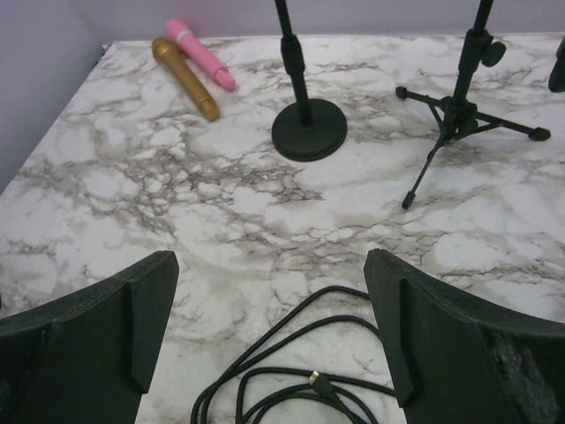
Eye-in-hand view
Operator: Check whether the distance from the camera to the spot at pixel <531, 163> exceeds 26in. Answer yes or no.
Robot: no
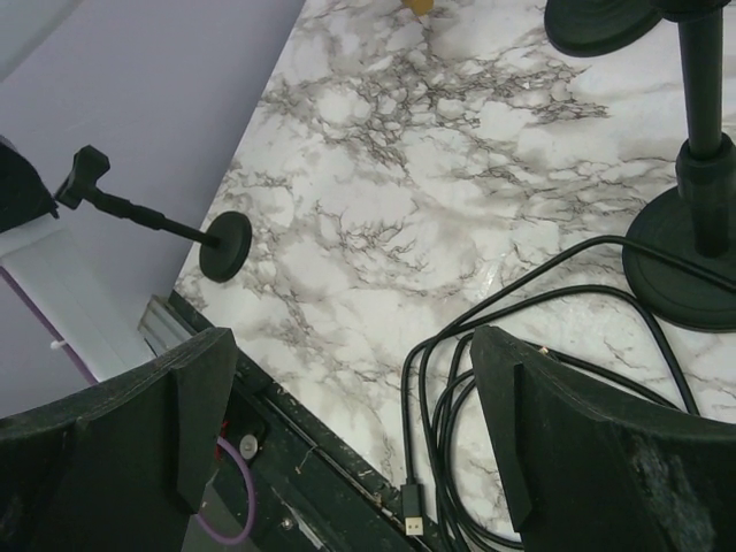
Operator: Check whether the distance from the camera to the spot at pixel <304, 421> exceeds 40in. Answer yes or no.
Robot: no
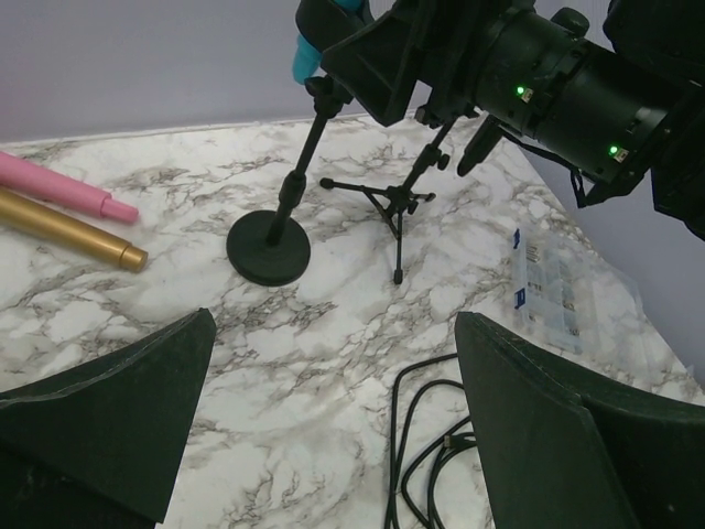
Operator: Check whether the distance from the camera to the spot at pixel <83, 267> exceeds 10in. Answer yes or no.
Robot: yes
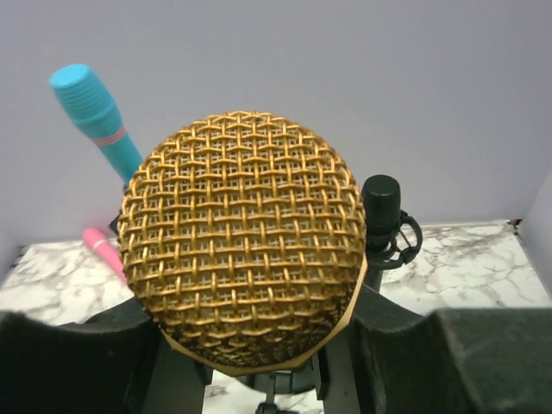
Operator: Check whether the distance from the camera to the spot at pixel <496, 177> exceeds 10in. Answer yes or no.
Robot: yes
